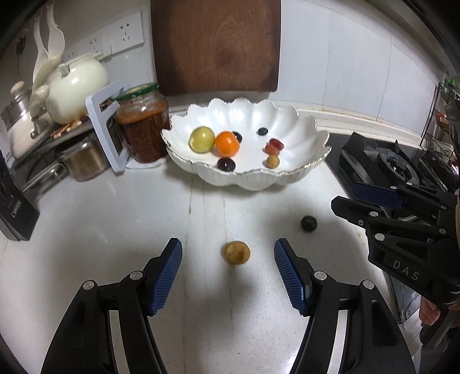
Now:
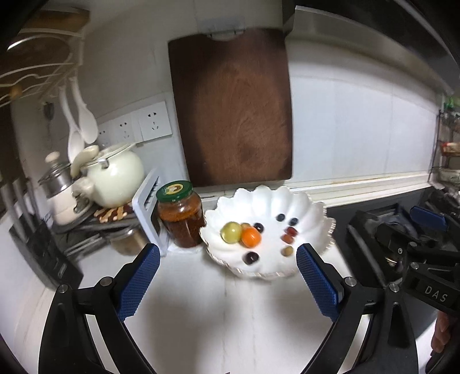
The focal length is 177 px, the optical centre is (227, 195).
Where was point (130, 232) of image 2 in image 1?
[84, 145]
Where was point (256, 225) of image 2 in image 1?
[233, 133]
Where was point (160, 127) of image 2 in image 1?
[131, 37]
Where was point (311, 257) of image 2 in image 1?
on the gripper
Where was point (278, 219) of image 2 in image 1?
[259, 133]
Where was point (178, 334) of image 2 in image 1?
[127, 269]
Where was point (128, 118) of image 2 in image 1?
[99, 34]
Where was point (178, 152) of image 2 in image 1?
[148, 61]
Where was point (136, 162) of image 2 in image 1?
[101, 70]
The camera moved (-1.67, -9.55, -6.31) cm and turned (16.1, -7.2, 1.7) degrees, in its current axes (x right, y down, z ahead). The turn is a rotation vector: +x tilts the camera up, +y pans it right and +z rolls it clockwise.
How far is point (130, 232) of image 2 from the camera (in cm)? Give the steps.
Match in image 1: (84, 145)
Lens distortion: too large to triangulate
Depth ≈ 35.6 cm
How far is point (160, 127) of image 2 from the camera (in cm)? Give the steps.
Match in image 1: (131, 37)
Lens distortion: too large to triangulate
Depth ≈ 40.6 cm
